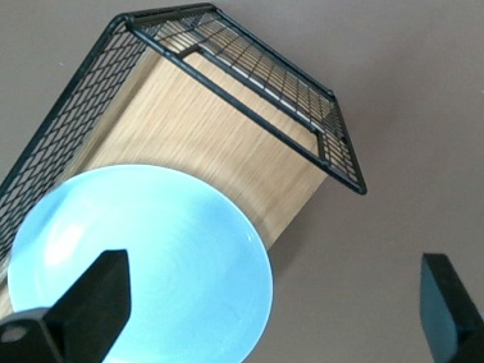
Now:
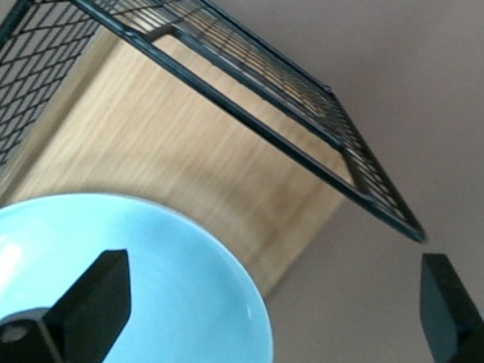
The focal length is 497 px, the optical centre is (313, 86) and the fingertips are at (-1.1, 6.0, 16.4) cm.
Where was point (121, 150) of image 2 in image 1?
[162, 134]
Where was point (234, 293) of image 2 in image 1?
[245, 245]
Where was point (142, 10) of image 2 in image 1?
[178, 35]
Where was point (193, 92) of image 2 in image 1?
[213, 94]
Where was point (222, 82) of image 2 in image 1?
[234, 86]
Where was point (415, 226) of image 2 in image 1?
[361, 187]
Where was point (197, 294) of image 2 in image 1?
[217, 244]
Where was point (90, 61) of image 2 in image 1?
[141, 70]
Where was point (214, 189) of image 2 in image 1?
[230, 165]
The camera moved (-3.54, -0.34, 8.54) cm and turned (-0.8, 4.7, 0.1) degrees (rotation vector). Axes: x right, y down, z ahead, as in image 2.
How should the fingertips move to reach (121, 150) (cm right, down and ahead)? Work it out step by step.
Match in image 1: (162, 134)
Lens distortion: small
Without the rotation = (162, 134) rotated by (0.8, -4.7, -0.1) degrees = (117, 129)
Disparity in y = 129 - 150 = -21 px
Pixels from centre = 129 - 86 = 43 px
Depth = (focal length * move down - pixels from centre * move ahead) / disparity = (497 * (-0.34) - 43 * 8.54) / (-21) = (-168.98 - 367.22) / (-21) = -536.2 / (-21) = 25.5 cm
Right of the camera = (x - centre x) * depth / focal length = (121 - 313) * 25.5 / 497 = -9.9 cm
Down from the camera = (y - centre y) * depth / focal length = (150 - 86) * 25.5 / 497 = 3.3 cm
From the fingertips = (right, down, depth) - fingertips = (-9.9, 3.3, 25.5) - (-1.1, 6.0, 16.4) = (-8.8, -2.7, 9.1) cm
Between the fingers? no
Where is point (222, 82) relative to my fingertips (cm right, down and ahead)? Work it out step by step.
Match in image 1: (234, 86)
Lens distortion: small
Without the rotation = (234, 86) rotated by (0.8, -4.7, -0.1) degrees = (192, 79)
Disparity in x = 192 - 222 = -30 px
Pixels from centre = 192 - 313 = -121 px
Depth = (focal length * move right - pixels from centre * move ahead) / disparity = (497 * (-3.54) - (-121) * 8.54) / (-30) = (-1759.38 - (-1033.34)) / (-30) = -726.04 / (-30) = 24.2 cm
Right of the camera = (x - centre x) * depth / focal length = (222 - 313) * 24.2 / 497 = -4.4 cm
Down from the camera = (y - centre y) * depth / focal length = (82 - 86) * 24.2 / 497 = -0.2 cm
From the fingertips = (right, down, depth) - fingertips = (-4.4, -0.2, 24.2) - (-1.1, 6.0, 16.4) = (-3.3, -6.2, 7.8) cm
Between the fingers? no
